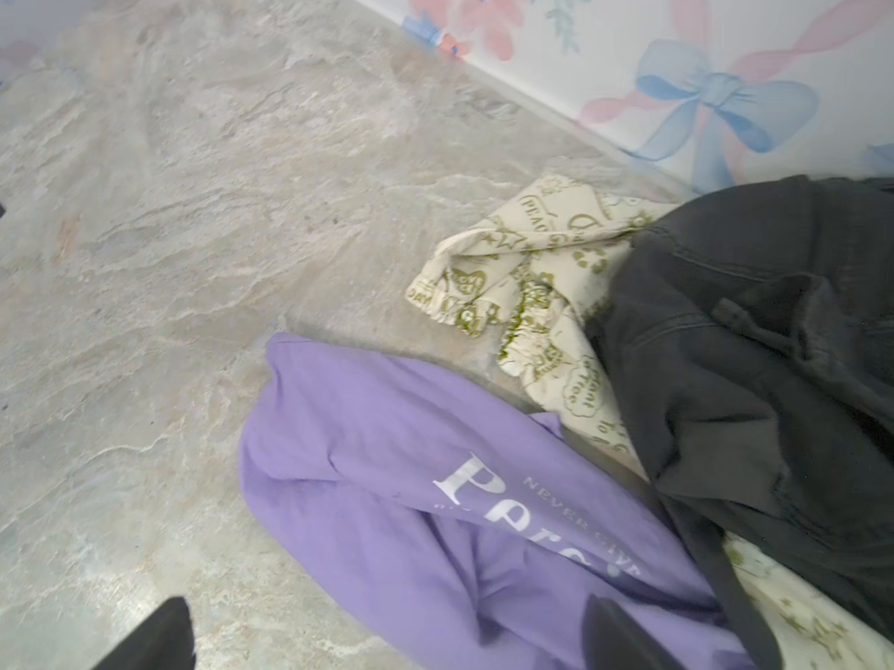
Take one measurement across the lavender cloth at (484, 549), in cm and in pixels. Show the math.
True size ≈ 19.0 cm
Edge pixels: (401, 651), (569, 448)
Size in the image = √((569 - 401)² + (651 - 448)²) = 264 px
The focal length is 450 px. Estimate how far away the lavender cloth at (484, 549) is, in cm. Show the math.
Distance = focal length · true size / size in the image = 450 · 19.0 / 264 = 32.4 cm
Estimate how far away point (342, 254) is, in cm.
44.5
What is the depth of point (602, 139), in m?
0.49
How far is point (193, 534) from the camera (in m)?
0.38
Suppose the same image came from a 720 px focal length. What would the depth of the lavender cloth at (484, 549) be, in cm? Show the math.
Distance = focal length · true size / size in the image = 720 · 19.0 / 264 = 51.8 cm
